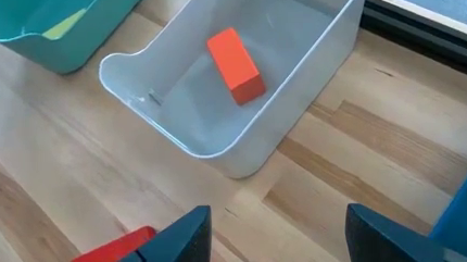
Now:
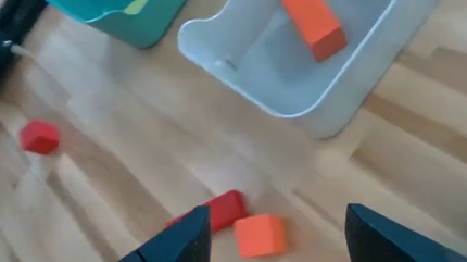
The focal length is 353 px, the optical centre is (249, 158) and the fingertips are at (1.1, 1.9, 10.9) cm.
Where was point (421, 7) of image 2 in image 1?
[330, 64]
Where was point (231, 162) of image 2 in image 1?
[148, 197]
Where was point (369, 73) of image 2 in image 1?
[284, 119]
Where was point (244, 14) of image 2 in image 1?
[170, 53]
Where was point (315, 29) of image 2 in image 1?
[236, 75]
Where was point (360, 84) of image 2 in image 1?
[275, 128]
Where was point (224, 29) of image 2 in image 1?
[148, 66]
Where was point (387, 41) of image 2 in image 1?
[300, 92]
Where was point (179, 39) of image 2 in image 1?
[101, 71]
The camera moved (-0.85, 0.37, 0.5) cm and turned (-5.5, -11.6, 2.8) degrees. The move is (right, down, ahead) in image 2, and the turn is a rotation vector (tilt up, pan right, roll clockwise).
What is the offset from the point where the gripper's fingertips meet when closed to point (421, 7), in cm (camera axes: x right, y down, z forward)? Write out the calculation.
Same point in image 1: (330, 64)
Lens distortion: small, but the point shifts too little to triangulate reliably
Depth by eye ~ 25.6 cm
Right of the camera ~ 12.7 cm
Down from the camera ~ -11.1 cm
From the fingertips = (right, down, depth) - fingertips = (12.7, -11.1, 25.6) - (1.1, 1.9, 10.9) = (11.6, -13.0, 14.7) cm
Between the fingers? no
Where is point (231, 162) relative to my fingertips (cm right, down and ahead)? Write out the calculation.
Same point in image 1: (148, 197)
Lens distortion: small
Corrected for the turn = (148, 197) rotated by (5.5, 11.6, -2.8) degrees = (224, 165)
Disparity in x = 224 - 231 = -7 px, too small to triangulate
Depth by eye ~ 33.0 cm
Right of the camera = (x - centre x) * depth / focal length = (231 - 249) * 33.0 / 353 = -1.7 cm
Down from the camera = (y - centre y) * depth / focal length = (162 - 158) * 33.0 / 353 = 0.4 cm
From the fingertips = (right, down, depth) - fingertips = (-1.7, 0.4, 33.0) - (1.1, 1.9, 10.9) = (-2.8, -1.5, 22.1) cm
Between the fingers? no
